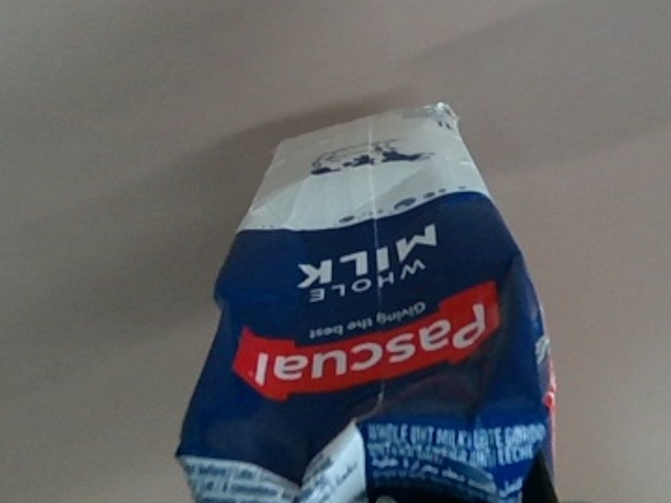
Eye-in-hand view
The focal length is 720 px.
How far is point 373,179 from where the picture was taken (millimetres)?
Around 212 millimetres.
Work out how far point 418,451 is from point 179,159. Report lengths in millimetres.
Roughly 292 millimetres in a straight line.
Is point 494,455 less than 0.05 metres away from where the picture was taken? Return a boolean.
False
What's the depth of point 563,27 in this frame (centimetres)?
Roughly 35 centimetres.
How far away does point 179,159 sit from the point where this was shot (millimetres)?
Somewhere near 385 millimetres.
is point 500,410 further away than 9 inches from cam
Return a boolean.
False
